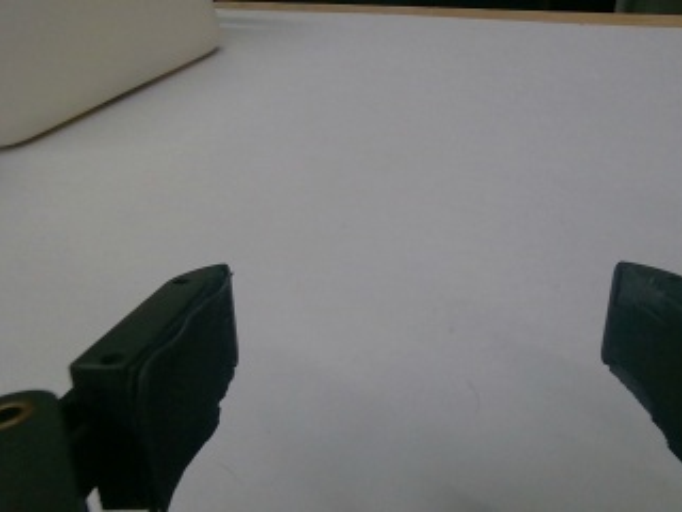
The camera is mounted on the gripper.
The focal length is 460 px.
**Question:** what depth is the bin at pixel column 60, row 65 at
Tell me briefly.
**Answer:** I'd say 36.6 centimetres.

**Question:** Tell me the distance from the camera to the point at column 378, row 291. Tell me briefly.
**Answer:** 19.3 centimetres, roughly.

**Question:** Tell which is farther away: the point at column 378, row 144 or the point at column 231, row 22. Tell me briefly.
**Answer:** The point at column 231, row 22, it's more distant.

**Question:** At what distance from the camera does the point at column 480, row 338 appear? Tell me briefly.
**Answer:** Close to 16.5 centimetres.

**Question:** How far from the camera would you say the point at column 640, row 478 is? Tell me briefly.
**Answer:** It's roughly 12.0 centimetres from the lens.

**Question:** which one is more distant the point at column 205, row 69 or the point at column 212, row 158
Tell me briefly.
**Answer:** Probably the point at column 205, row 69.

